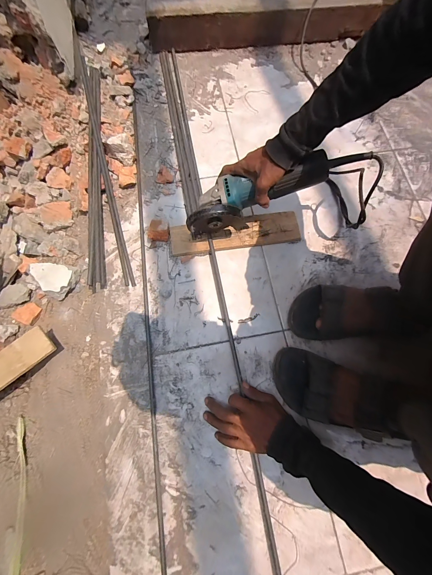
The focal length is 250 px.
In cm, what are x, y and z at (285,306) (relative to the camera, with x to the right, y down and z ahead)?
(14.6, 4.0, 53.0)

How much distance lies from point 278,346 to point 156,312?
260mm

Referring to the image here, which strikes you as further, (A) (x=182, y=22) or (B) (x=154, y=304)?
(A) (x=182, y=22)

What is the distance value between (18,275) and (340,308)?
0.69 m

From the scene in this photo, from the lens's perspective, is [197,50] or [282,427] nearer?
[282,427]

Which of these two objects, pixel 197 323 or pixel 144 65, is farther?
pixel 144 65

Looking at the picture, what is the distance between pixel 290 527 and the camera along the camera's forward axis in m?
0.42

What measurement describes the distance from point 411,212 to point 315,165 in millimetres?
332

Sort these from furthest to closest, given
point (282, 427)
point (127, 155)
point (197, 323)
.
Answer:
point (127, 155), point (197, 323), point (282, 427)

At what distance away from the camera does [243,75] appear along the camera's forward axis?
70.9 cm

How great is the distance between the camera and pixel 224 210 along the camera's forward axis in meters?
0.45

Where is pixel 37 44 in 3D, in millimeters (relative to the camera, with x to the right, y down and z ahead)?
(-404, -551, 571)

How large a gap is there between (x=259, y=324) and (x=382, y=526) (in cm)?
32.3

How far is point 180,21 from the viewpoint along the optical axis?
0.67 m

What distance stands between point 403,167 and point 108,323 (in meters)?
0.79

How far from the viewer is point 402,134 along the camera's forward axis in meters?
0.66

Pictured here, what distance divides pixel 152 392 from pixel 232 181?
42.7cm

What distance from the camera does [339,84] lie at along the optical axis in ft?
1.05

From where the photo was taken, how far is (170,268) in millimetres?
552

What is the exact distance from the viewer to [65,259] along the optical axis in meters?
0.57

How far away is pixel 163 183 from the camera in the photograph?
605mm

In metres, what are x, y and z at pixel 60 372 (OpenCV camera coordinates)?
(-0.307, 0.168, 0.496)

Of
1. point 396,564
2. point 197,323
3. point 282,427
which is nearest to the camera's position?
point 396,564
